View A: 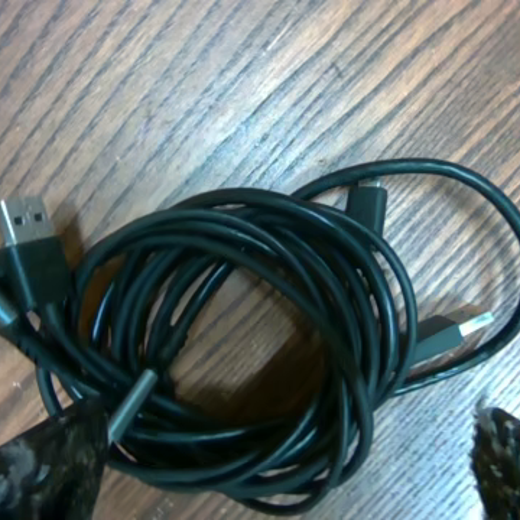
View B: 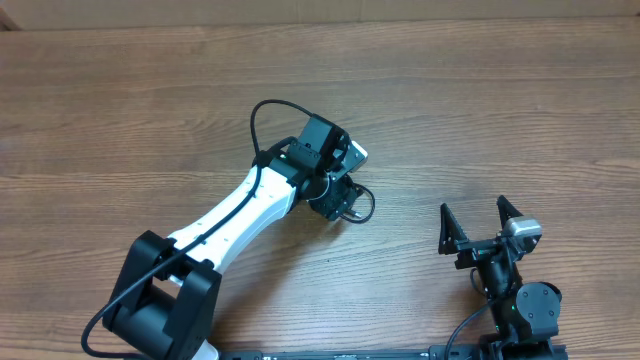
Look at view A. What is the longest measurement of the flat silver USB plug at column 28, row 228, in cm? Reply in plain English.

From one end to the other, the flat silver USB plug at column 28, row 228 is roughly 3.2cm.

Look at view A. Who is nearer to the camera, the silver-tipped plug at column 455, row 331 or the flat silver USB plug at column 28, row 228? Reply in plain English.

Weighing the silver-tipped plug at column 455, row 331 against the flat silver USB plug at column 28, row 228 for camera distance, the nearer is the flat silver USB plug.

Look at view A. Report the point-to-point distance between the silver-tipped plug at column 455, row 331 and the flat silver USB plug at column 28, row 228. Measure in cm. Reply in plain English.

Taking depth into account, the silver-tipped plug at column 455, row 331 and the flat silver USB plug at column 28, row 228 are 13.1cm apart.

